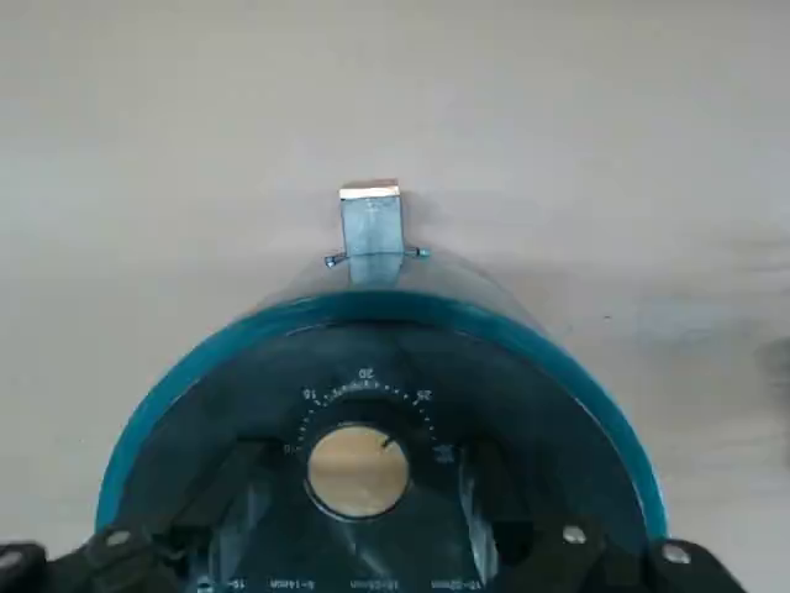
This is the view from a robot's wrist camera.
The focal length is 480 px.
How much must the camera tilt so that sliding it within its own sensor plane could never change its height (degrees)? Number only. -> 8
